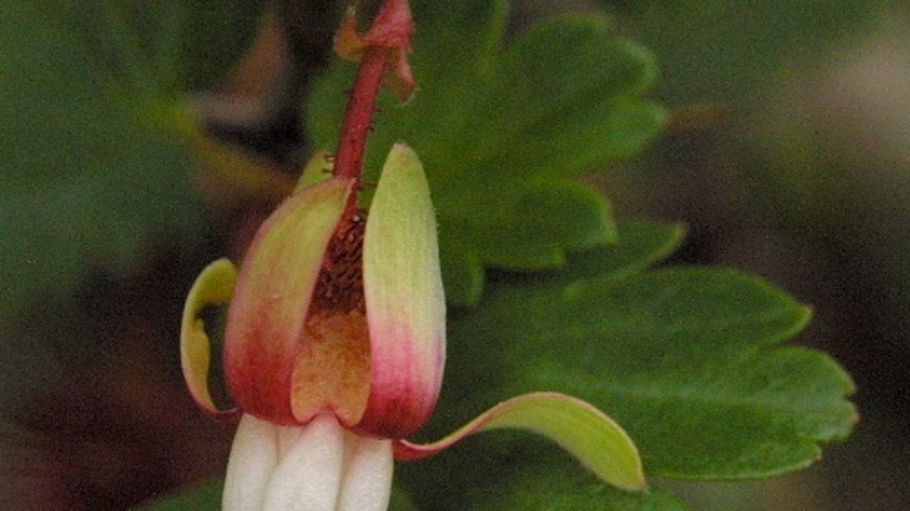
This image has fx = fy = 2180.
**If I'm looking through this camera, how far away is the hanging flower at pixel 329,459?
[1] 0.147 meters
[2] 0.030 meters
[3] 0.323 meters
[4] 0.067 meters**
4

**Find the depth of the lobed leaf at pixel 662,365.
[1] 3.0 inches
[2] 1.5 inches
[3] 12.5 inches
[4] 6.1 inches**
1

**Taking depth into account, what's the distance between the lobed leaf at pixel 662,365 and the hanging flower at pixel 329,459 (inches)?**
0.6 inches

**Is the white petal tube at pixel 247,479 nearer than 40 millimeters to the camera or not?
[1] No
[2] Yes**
1

